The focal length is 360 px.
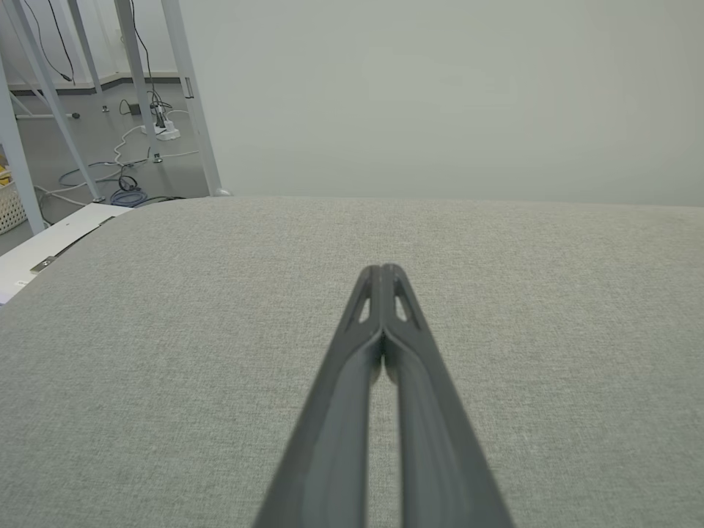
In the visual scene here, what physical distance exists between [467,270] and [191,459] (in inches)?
9.87

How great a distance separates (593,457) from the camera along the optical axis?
7.73 inches

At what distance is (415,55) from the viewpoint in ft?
1.804

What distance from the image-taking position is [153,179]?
141.6cm

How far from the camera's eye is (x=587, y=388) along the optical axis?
22.7cm

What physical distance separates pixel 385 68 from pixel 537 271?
1.403 ft

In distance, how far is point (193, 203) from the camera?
0.477 metres

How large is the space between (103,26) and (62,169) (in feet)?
5.040

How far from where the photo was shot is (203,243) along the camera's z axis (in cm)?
37.6

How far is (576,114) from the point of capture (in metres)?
0.575

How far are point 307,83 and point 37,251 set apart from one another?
62.9 centimetres

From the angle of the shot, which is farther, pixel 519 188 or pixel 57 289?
pixel 519 188

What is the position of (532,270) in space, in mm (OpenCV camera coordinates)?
(166, 6, 319)

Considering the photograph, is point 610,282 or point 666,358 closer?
point 666,358

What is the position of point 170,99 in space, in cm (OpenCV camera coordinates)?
(-110.8, -100.8, 216.5)

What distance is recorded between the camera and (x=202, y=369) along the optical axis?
0.822ft

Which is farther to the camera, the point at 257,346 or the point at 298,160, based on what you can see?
the point at 298,160

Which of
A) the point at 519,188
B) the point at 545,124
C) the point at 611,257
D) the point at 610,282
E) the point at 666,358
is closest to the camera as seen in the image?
the point at 666,358

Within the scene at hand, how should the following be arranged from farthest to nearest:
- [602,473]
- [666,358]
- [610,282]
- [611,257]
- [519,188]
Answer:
[519,188]
[611,257]
[610,282]
[666,358]
[602,473]

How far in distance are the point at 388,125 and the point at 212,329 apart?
1.607ft

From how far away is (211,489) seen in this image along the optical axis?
7.62 inches

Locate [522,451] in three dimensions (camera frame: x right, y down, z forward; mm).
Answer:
(98, 108, 201)

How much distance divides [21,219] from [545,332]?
1.426 meters
